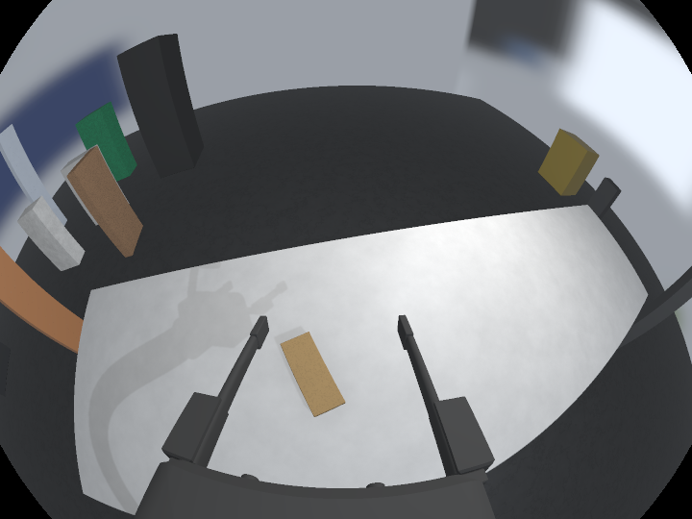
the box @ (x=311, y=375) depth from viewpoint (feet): 1.0
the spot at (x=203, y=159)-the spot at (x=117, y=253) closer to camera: spot at (x=117, y=253)
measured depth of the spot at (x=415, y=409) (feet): 1.0
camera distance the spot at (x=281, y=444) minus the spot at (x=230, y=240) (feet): -3.6
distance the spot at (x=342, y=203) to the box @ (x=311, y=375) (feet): 4.6
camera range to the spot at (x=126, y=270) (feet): 3.9
